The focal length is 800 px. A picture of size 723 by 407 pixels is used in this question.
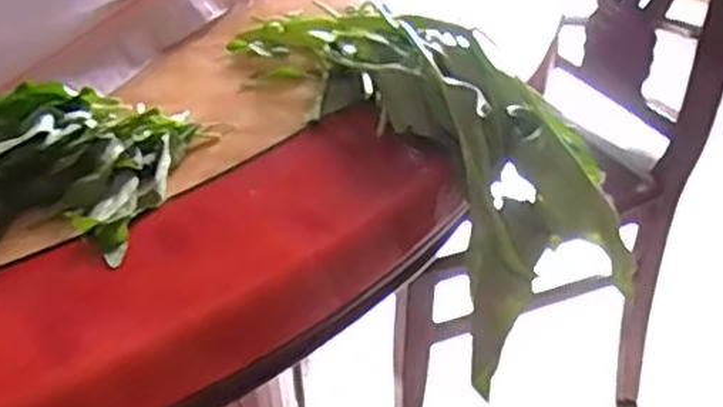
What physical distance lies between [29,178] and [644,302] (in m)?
0.946

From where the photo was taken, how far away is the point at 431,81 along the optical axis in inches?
16.98

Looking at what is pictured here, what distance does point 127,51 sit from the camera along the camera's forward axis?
1.763ft

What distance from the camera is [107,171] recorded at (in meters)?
0.406

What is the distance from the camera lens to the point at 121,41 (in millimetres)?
533

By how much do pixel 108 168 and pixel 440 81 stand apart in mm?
179

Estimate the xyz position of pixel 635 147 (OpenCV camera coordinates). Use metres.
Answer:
(0.384, -0.079, 1.128)

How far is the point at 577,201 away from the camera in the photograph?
1.384 feet

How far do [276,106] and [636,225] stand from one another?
0.692 meters

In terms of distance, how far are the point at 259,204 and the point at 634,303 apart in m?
0.861

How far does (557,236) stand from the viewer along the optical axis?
427 millimetres

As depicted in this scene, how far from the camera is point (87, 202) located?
400 millimetres

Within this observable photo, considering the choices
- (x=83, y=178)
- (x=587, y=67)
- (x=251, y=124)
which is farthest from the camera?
(x=587, y=67)

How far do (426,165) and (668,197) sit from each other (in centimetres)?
71.1

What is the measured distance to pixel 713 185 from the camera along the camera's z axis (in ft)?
5.266

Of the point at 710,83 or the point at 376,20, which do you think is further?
the point at 710,83

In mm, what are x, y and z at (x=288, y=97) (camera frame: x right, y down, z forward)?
(-46, -66, 496)

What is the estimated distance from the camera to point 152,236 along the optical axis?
378mm

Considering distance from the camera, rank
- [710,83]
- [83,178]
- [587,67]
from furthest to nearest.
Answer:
1. [587,67]
2. [710,83]
3. [83,178]

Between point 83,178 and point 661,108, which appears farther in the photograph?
point 661,108

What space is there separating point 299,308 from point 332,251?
0.103 feet

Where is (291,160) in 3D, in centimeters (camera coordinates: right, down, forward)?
(-3.8, -2.4, 43.3)

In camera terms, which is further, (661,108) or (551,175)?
(661,108)
